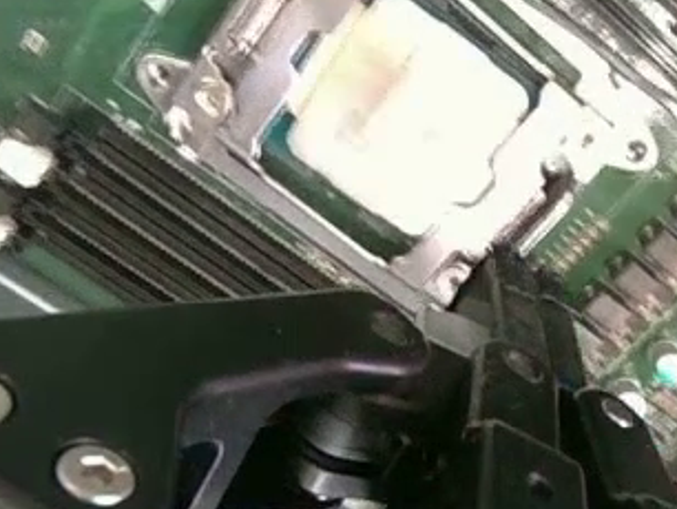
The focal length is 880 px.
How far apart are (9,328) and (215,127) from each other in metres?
0.13

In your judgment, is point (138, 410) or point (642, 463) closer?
point (138, 410)

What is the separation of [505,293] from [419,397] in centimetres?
4.1

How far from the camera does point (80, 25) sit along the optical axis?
0.21m

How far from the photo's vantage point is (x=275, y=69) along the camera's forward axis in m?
0.20

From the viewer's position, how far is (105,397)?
7.9 cm

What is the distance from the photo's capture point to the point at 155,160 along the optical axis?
0.703ft

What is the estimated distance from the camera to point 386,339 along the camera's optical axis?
107 mm

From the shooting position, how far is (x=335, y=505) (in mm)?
108

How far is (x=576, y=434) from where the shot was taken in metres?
0.11

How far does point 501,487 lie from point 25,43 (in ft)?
0.54

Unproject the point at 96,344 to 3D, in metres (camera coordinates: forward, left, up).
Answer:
(0.086, 0.022, -0.009)

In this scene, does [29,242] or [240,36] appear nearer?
[240,36]

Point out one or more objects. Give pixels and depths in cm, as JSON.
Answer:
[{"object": "cpu cover", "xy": [242, 47], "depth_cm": 19.7}]

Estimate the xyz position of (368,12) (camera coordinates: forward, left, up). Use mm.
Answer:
(188, -7, 50)

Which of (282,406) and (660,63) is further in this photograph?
(660,63)

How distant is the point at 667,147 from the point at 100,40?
0.13 metres

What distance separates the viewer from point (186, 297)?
0.23 meters
